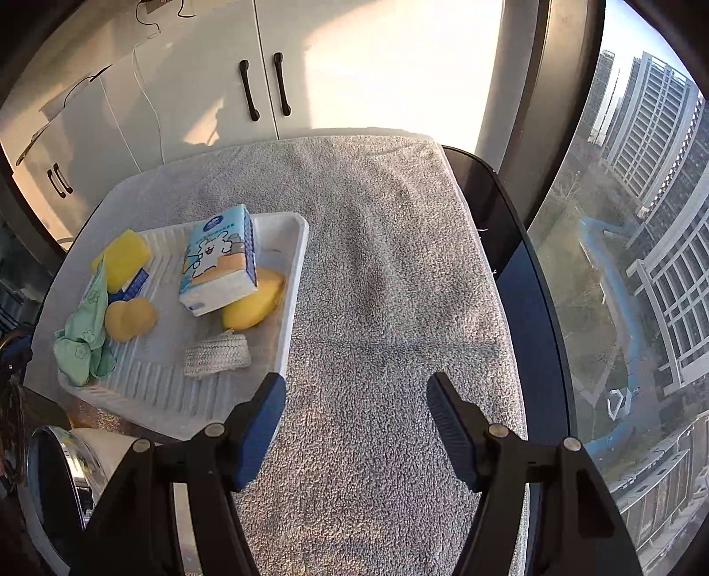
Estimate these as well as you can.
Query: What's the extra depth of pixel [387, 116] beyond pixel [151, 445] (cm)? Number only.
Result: 34.4
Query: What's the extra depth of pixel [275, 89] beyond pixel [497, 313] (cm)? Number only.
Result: 14.3
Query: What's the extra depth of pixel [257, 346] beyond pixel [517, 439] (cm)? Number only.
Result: 12.7
